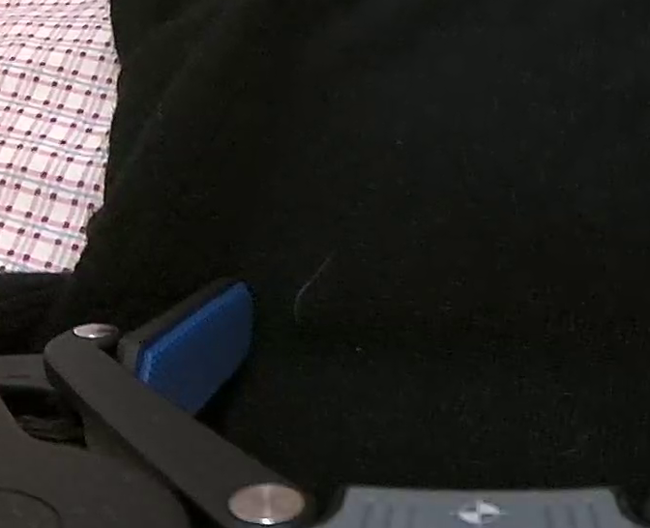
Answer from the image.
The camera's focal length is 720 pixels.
Question: Of the two, the surface at column 245, row 308 and the surface at column 317, row 174, which is closest to the camera?
Answer: The surface at column 245, row 308

Question: Depth estimate for the surface at column 277, row 279, please. I need it in m. Round it.
Answer: Approximately 0.16 meters

Question: Tell me how far into the scene the surface at column 516, row 126 sits, measured from the camera. I need it in m. Round it.
Answer: Approximately 0.18 meters

Question: What's the depth of the surface at column 159, row 335 in this frame (m)? Round it.
Answer: Approximately 0.12 meters

Question: distance from camera to the surface at column 468, row 279 (m)? Round it.
Answer: Approximately 0.16 meters

Question: Quick one: depth of the surface at column 4, row 256 (m)? Round it.
Answer: Approximately 0.19 meters

Question: If you measured straight from the surface at column 245, row 308 to the surface at column 277, row 279 with a ruler, what would you get (m)? Round it.
Answer: Approximately 0.02 meters

